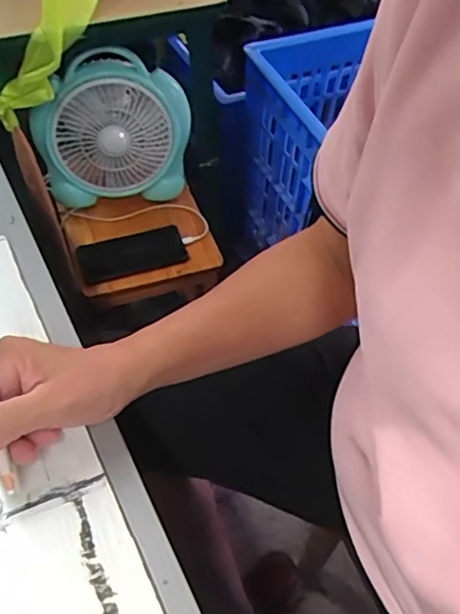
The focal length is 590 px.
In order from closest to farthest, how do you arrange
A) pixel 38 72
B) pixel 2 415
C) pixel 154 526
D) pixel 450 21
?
pixel 450 21
pixel 2 415
pixel 154 526
pixel 38 72

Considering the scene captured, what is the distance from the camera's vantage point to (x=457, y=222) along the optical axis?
0.815 ft

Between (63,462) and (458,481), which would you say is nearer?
(458,481)

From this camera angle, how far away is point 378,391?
33.2 centimetres

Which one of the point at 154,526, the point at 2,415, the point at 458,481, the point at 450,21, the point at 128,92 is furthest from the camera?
the point at 128,92

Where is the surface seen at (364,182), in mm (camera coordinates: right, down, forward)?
(66, -61, 287)

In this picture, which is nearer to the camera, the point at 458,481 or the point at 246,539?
the point at 458,481

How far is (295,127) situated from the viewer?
959 mm

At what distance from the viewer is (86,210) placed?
3.139 feet

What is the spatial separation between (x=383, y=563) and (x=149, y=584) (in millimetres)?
159

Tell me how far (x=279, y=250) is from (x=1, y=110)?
52.8 centimetres

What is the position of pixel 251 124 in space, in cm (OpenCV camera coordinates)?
(4.0, -33.6, 107.2)

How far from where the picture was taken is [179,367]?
1.376 feet

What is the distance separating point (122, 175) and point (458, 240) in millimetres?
765

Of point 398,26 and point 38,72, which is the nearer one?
point 398,26

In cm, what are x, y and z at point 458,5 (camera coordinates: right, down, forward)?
(9.0, -11.8, 22.9)

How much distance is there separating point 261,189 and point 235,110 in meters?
0.179

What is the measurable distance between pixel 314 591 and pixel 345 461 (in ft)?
2.319

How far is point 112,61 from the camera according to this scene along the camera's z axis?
84.7 centimetres

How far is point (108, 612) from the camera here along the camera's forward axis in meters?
0.340

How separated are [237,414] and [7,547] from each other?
262 millimetres

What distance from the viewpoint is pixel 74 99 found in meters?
0.852

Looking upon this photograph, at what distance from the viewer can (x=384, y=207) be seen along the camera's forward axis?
280mm
